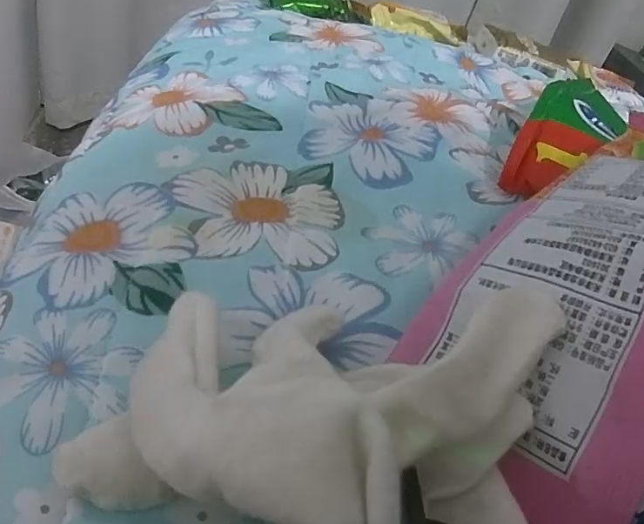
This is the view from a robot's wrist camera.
Point 211,253 is how far from point 21,41? I need it in metres. Just the number. 1.013
How much distance separates the camera from point 624,366? I need it in metres. Just the number. 0.112
Depth to point 506,518, please. I need it in metres. Just the number. 0.107
What depth does the camera see point 21,41 at? I need it in metres. Just the number. 0.886
Does point 611,50 sit beyond the 2 metres mark from the camera? Nope
How do point 211,253 and point 430,211 compare, which is closer to the camera? point 211,253
